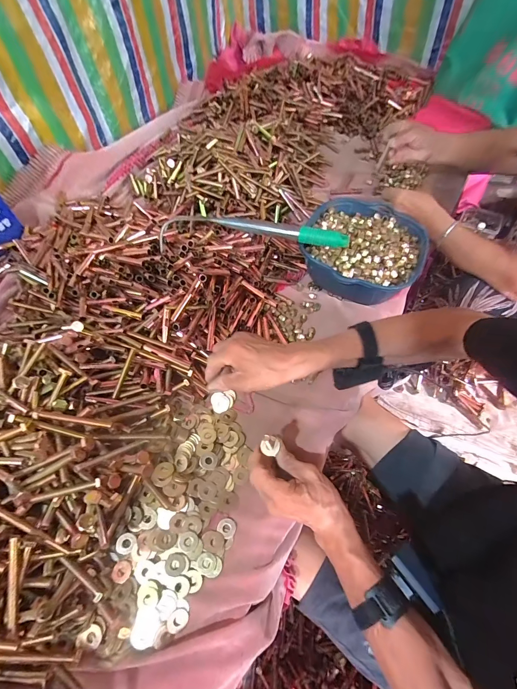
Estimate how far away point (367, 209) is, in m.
0.576
